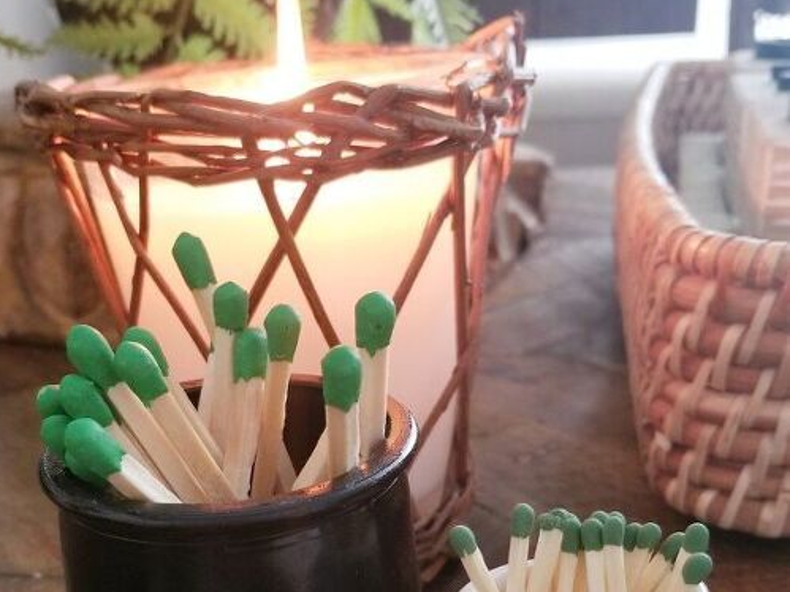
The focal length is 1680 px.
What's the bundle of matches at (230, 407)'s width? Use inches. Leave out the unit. 2.6
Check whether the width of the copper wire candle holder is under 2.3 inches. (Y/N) N
